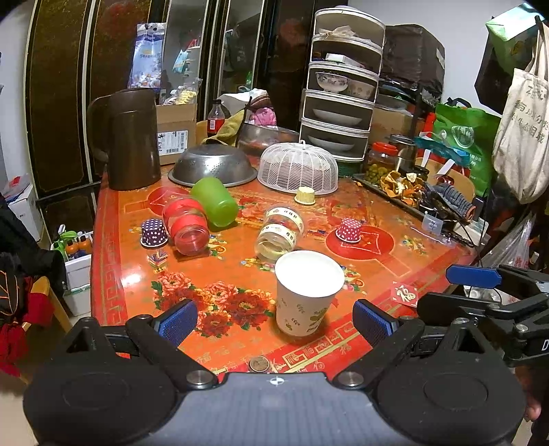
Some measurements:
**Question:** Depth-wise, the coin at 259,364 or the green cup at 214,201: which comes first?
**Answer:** The closer one is the coin.

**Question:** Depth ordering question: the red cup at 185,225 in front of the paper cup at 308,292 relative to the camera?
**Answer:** Nope

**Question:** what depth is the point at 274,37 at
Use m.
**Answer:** Approximately 1.057 m.

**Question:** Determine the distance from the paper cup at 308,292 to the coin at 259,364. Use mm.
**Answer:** About 90 mm apart.

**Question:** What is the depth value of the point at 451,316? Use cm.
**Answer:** Estimated at 11.3 cm.

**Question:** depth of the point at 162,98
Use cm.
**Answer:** It's 87.4 cm away.

